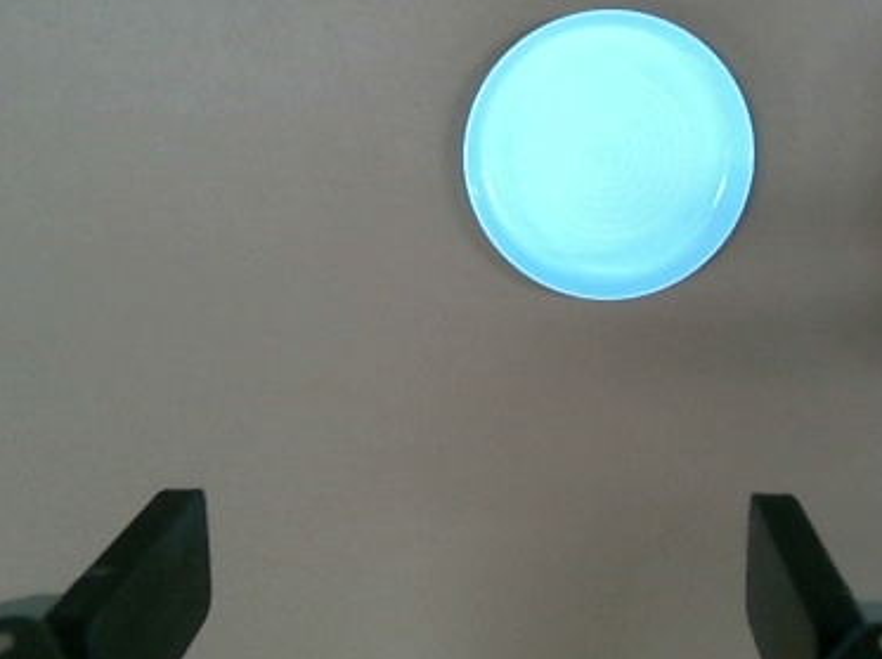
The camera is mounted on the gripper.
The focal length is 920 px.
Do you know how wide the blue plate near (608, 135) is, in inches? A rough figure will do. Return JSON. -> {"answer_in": 7}
